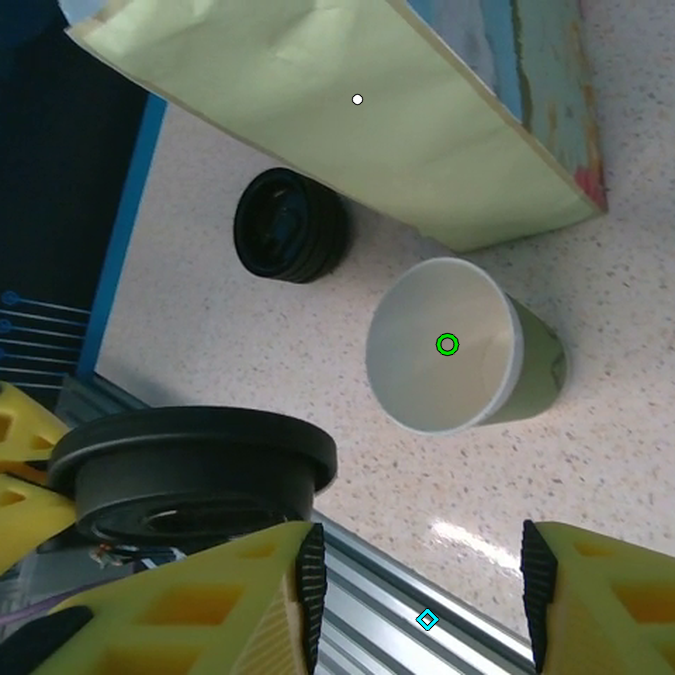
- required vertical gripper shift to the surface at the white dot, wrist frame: Up 6cm.
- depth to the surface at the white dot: 22cm.
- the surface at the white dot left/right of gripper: Left.
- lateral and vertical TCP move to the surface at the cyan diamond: Right 1cm, down 26cm.
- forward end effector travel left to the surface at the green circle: 24cm.
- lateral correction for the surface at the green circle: Right.
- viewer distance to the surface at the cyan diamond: 37cm.
